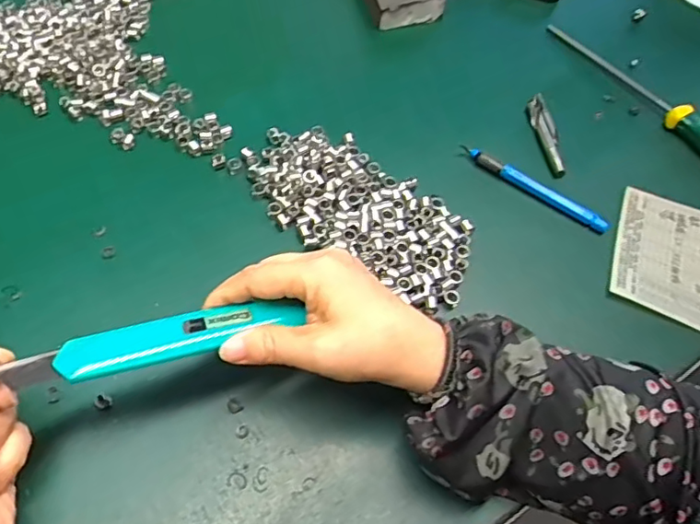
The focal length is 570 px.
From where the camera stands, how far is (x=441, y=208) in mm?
431

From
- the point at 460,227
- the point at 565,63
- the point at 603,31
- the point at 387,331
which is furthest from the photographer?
the point at 603,31

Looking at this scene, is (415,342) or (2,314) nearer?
(415,342)

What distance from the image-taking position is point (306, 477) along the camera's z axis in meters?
0.34

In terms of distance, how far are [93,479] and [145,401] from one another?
49mm

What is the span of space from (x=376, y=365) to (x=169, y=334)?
0.11m

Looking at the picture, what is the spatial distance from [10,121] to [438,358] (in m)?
0.38

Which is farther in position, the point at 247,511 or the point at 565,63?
the point at 565,63

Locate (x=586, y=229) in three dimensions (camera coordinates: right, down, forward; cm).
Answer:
(18.4, -2.6, 45.1)

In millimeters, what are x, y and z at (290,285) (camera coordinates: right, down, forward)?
(-31, 12, 294)

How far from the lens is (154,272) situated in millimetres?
392

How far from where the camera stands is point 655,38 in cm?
59.3

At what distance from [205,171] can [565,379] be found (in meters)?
0.29

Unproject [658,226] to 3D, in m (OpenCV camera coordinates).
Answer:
(0.243, -0.029, 0.460)

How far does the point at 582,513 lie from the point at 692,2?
575 mm

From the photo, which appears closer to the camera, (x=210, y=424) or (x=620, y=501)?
(x=620, y=501)

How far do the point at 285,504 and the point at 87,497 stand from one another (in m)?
0.11

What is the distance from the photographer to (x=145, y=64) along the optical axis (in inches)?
18.89

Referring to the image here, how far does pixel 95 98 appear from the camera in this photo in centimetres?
45.7

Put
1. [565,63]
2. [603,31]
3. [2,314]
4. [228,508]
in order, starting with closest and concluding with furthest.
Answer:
[228,508], [2,314], [565,63], [603,31]

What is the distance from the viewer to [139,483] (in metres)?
0.33

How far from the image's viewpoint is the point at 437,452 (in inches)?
11.64

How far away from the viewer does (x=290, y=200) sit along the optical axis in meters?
0.42
